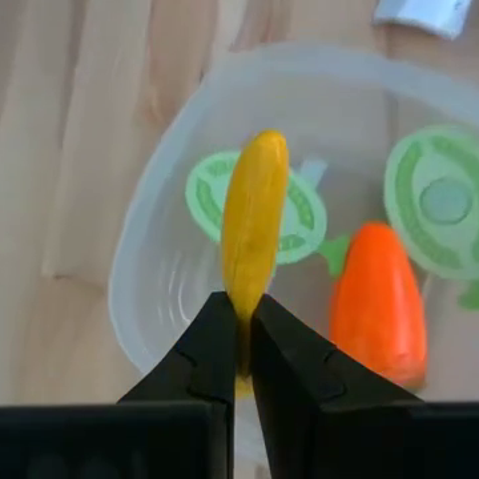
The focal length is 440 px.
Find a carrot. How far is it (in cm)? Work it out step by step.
Location: (378, 331)
Endpoints: (331, 305), (422, 305)
Size in the image = 422 - 331 = 91 px
Actual size ≈ 3.5 cm
Distance from the camera = focal length * actual size / size in the image = 440 * 3.5 / 91 = 16.9 cm
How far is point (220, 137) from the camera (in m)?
0.21
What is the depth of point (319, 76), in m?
0.20
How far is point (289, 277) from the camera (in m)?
0.22
